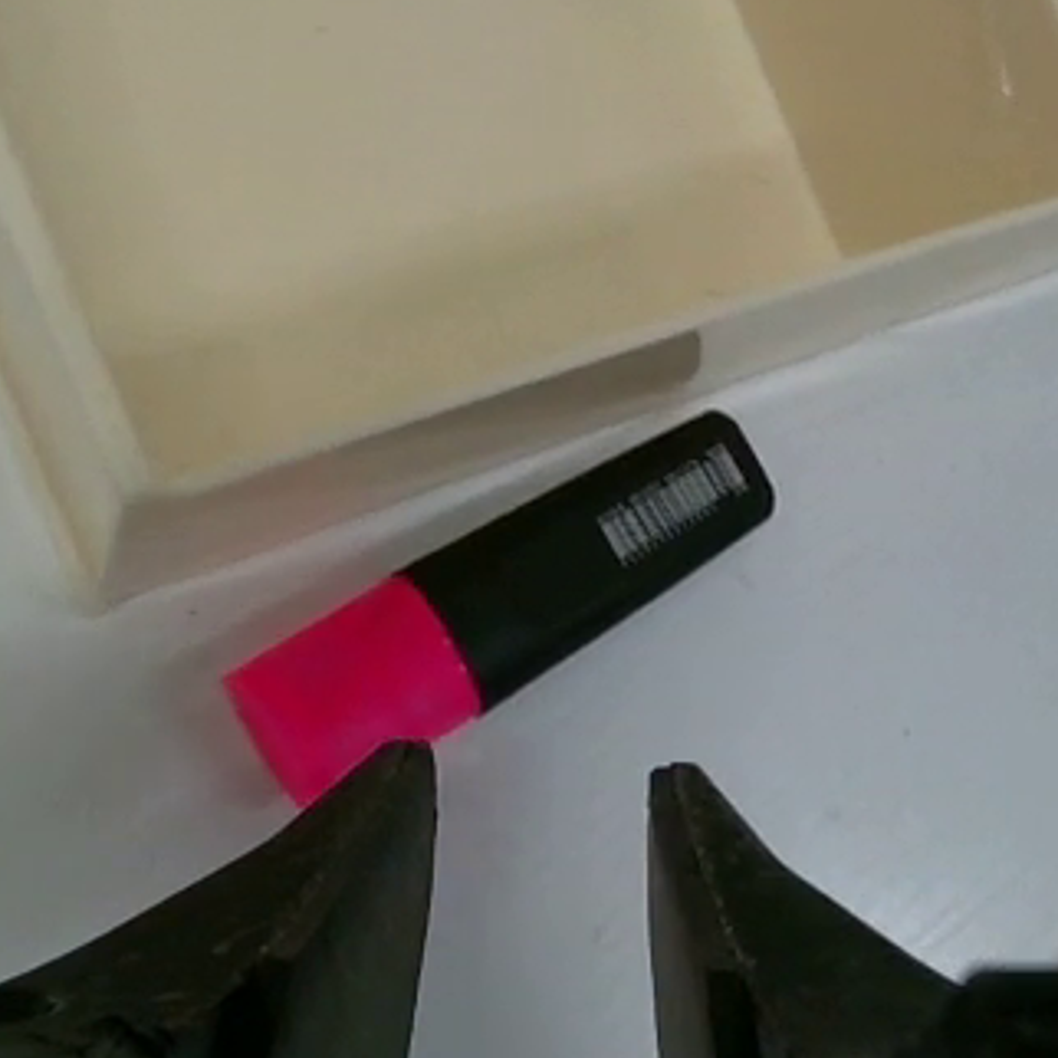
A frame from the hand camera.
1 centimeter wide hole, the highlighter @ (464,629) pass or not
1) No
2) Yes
1) No
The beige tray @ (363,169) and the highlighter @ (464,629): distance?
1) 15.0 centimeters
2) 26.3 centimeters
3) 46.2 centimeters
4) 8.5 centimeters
4) 8.5 centimeters
